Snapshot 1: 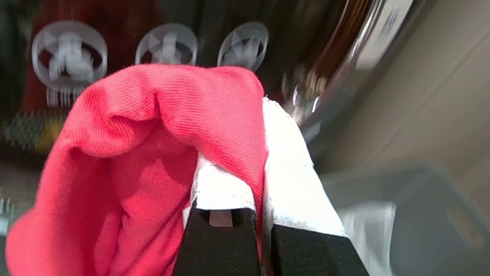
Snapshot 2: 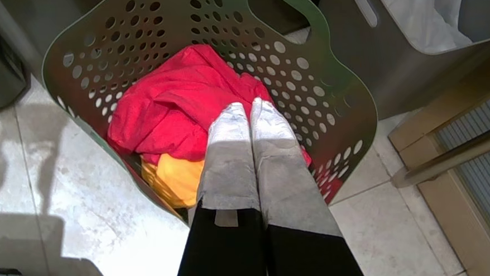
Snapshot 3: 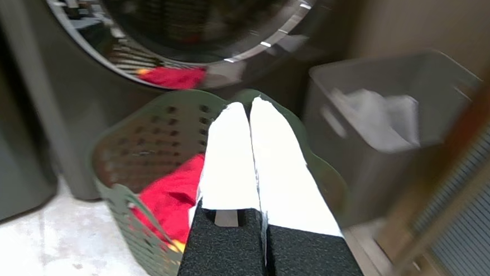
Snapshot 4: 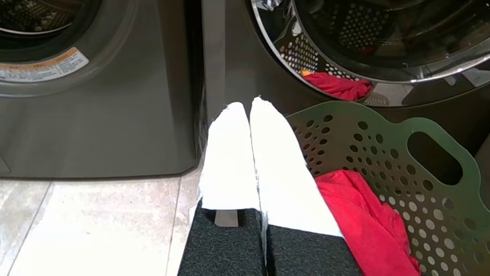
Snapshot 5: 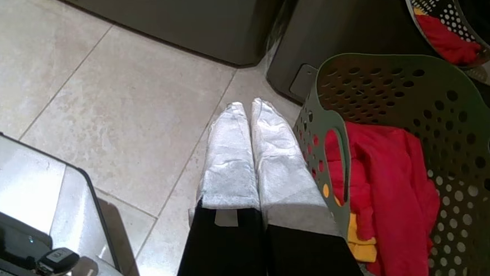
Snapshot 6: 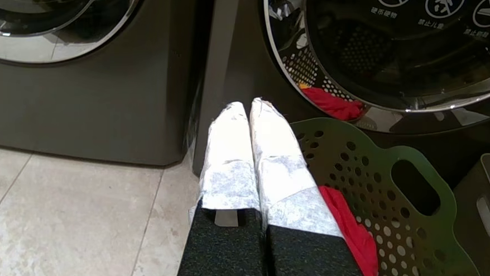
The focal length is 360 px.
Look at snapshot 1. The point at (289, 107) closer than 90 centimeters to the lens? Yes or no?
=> yes
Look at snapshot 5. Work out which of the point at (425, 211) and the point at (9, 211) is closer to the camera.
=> That would be the point at (9, 211).
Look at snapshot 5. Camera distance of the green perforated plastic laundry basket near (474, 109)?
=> The camera is 59.3 centimeters from the green perforated plastic laundry basket near (474, 109).
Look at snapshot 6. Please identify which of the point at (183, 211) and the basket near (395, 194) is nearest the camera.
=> The basket near (395, 194) is nearer the lens.
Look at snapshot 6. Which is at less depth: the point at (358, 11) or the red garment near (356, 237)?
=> The point at (358, 11), by the look of it.
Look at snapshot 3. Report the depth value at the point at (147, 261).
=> Close to 65.8 centimeters.
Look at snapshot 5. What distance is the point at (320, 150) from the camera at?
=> Roughly 52.6 centimeters from the viewpoint.
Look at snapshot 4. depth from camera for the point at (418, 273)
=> About 65.6 centimeters.
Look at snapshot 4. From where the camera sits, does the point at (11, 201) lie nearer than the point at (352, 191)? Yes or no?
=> no
